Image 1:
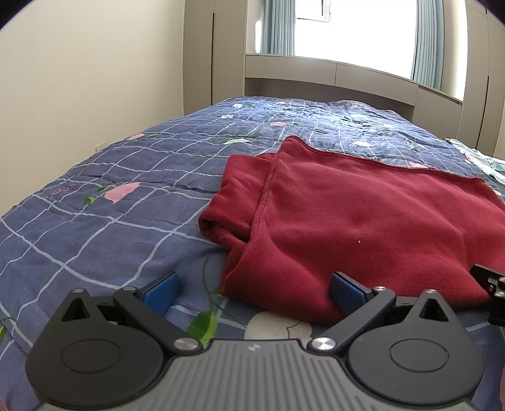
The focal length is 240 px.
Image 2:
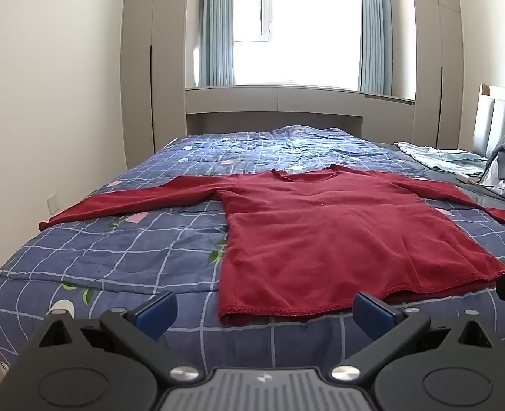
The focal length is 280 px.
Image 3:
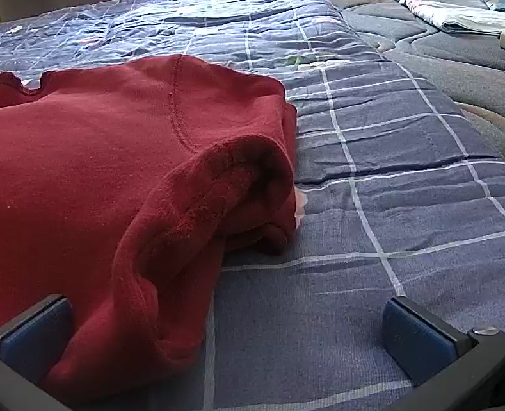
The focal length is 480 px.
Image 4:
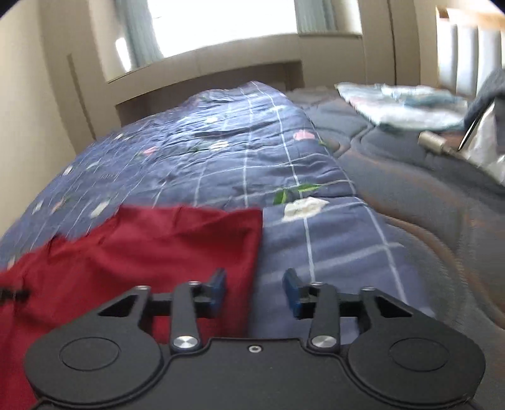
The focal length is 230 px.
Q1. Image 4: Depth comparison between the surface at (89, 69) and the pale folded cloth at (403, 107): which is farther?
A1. surface at (89, 69)

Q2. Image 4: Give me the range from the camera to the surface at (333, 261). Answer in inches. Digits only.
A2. 7.5

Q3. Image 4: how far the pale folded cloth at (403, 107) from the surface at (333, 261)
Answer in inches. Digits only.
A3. 28.3

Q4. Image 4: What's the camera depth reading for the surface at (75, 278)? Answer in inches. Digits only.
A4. 8.4

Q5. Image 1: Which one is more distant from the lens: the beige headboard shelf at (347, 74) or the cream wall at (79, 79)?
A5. beige headboard shelf

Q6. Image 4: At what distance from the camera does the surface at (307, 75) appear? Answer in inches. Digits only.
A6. 54.3

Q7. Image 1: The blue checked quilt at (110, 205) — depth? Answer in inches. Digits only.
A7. 8.6

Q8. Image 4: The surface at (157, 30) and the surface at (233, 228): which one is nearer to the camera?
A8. surface at (233, 228)

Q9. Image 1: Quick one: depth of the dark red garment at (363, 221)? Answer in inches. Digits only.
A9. 7.3

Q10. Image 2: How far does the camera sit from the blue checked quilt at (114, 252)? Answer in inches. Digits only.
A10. 13.9

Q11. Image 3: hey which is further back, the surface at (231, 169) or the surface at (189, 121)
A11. surface at (189, 121)

